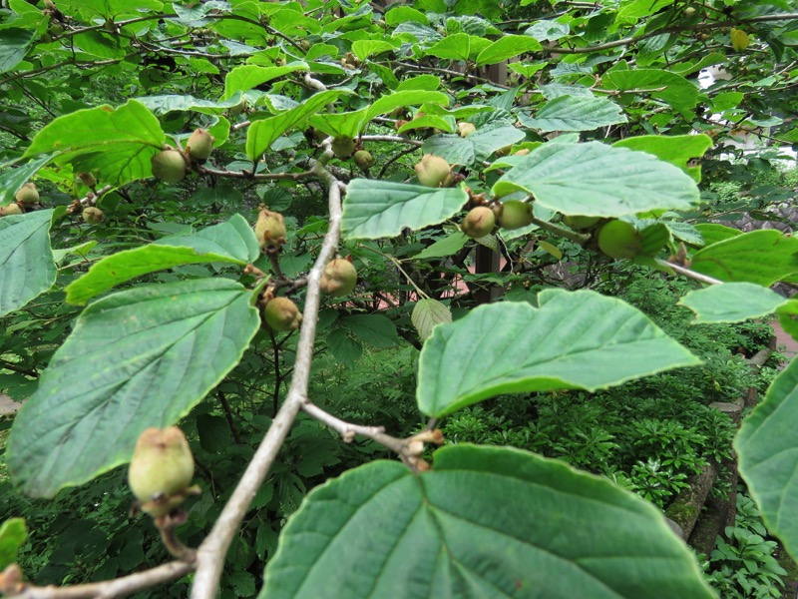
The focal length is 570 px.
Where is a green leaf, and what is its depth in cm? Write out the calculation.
Location: (542, 349)
Edge pixels: (420, 365), (683, 347)
Apparent span = sqrt((683 - 420)^2 + (365 - 347)^2) = 264 px
Actual span: about 6.1 cm
Distance from the camera = focal length * actual span / apparent span = 570 * 6.1 / 264 = 13.2 cm
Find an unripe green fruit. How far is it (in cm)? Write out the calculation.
Location: (161, 468)
Edge pixels: (153, 516), (170, 426)
Apparent span = sqrt((170 - 153)^2 + (516 - 426)^2) = 92 px
Actual span: about 1.7 cm
Distance from the camera = focal length * actual span / apparent span = 570 * 1.7 / 92 = 10.5 cm
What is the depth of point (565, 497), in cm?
10.5
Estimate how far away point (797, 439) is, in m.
0.121
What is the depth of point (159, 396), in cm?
13.1
